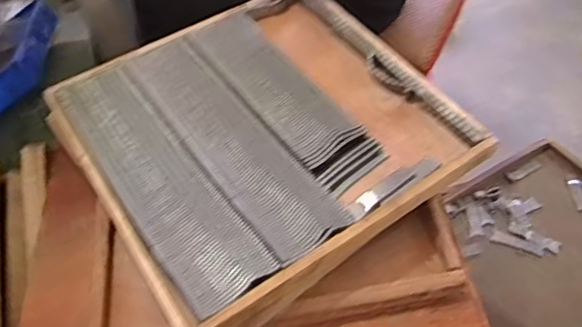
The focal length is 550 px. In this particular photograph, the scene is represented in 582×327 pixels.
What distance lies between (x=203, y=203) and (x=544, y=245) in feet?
2.222

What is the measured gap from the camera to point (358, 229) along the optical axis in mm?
565

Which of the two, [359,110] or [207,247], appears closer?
[207,247]

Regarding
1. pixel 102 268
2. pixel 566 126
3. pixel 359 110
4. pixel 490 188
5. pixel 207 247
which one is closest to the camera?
pixel 207 247

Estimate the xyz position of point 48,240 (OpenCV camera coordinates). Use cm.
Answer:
(-29.5, 9.3, 69.7)

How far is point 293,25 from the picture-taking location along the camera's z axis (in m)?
0.791

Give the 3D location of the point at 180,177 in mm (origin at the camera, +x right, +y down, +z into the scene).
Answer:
(-120, 15, 617)

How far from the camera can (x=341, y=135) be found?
642 mm

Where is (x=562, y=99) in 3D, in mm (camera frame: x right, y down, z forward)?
(686, -162, 1362)

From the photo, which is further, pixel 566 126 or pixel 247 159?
pixel 566 126

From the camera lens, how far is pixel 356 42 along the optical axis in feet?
2.432

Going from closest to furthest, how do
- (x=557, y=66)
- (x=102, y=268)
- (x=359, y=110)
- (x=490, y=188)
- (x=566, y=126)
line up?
(x=102, y=268), (x=359, y=110), (x=490, y=188), (x=566, y=126), (x=557, y=66)

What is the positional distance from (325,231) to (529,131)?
0.952m

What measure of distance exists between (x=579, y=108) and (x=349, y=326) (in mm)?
1070

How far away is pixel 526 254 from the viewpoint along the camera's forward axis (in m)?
0.975

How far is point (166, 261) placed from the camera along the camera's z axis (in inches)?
21.56

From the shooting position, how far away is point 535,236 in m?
0.987

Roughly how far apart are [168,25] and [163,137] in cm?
26.8

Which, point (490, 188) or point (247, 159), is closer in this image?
point (247, 159)

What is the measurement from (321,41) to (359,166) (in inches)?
8.88

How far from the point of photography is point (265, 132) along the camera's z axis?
647 mm

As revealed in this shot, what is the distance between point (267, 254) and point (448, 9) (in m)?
0.665

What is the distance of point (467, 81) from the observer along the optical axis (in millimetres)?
1389
